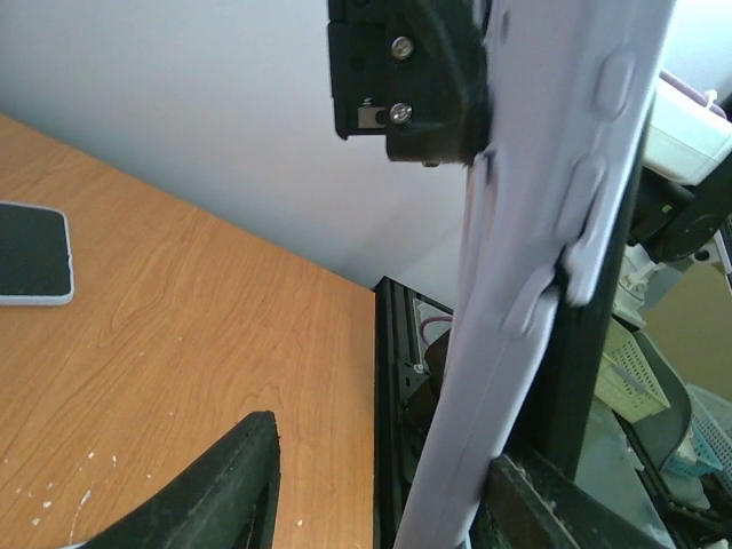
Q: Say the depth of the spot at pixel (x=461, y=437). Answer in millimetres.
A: roughly 76 mm
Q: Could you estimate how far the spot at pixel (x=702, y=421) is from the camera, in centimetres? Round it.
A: roughly 123 cm
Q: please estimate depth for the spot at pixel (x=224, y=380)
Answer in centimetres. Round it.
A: roughly 49 cm
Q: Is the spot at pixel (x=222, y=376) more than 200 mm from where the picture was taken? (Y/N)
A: Y
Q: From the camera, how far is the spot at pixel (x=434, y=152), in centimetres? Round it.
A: roughly 15 cm
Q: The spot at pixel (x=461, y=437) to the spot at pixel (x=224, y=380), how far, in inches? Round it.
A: roughly 18 in
